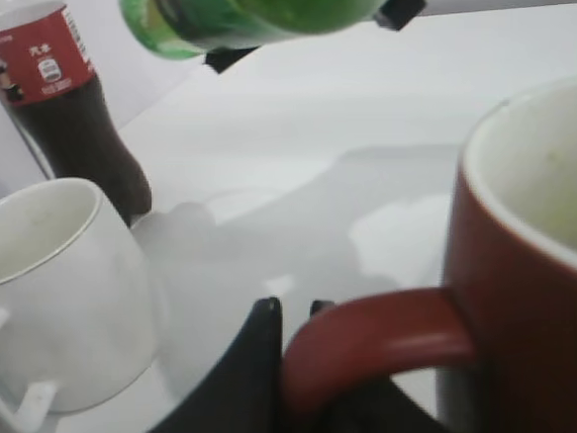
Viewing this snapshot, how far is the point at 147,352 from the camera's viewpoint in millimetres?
267

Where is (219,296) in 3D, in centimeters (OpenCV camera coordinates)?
(-4.1, 4.8, 29.9)

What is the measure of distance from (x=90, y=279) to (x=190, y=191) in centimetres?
18.0

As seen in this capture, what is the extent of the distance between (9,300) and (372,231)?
203 millimetres

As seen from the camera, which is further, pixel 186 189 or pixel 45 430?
pixel 186 189

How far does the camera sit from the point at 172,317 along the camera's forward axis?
0.294 metres

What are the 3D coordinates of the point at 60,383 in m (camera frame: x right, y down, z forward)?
(-0.109, 0.080, 0.241)

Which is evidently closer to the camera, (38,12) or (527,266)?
(527,266)

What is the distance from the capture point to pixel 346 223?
0.330 m

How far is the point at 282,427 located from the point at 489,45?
20.58 inches

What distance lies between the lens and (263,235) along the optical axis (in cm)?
33.9

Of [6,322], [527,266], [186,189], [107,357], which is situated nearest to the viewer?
[527,266]

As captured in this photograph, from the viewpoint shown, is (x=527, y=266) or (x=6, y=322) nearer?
(x=527, y=266)

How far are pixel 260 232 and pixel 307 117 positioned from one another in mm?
169

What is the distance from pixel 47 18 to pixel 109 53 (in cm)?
23.9

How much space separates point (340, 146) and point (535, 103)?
32.4 cm

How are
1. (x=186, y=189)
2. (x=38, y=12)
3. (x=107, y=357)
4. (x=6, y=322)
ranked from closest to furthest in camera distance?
(x=6, y=322)
(x=107, y=357)
(x=38, y=12)
(x=186, y=189)

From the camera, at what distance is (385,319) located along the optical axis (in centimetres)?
7.4

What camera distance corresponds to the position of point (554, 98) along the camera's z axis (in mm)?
92

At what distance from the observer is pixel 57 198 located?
11.00 inches

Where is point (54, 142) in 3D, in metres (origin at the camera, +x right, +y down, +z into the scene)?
(-0.159, -0.051, 0.337)

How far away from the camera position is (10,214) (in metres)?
0.275

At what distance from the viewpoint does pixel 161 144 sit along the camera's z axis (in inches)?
19.46
